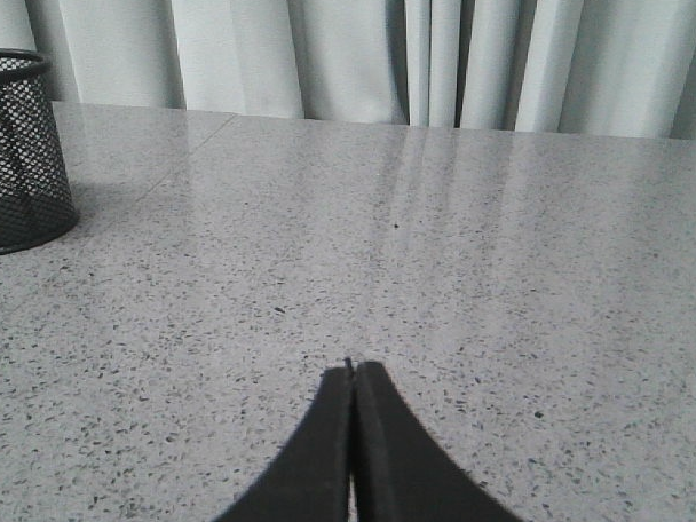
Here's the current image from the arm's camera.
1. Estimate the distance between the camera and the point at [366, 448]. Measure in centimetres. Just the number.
8.3
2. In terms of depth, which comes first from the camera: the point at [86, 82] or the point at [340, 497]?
point at [340, 497]
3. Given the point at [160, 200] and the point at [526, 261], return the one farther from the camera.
point at [160, 200]
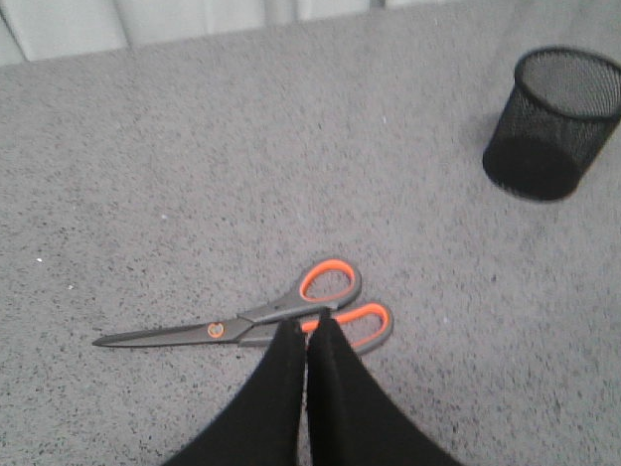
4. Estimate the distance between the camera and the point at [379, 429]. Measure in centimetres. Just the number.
7.2
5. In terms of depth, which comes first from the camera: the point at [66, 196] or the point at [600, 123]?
point at [600, 123]
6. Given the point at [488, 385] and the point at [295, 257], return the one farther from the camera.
point at [295, 257]
